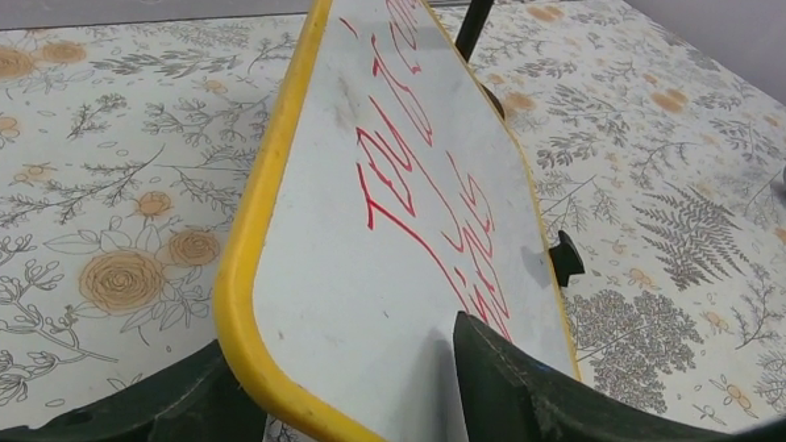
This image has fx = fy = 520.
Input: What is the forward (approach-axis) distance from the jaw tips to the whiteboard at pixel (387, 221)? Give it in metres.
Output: 0.024
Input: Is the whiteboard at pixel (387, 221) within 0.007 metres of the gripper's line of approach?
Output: no
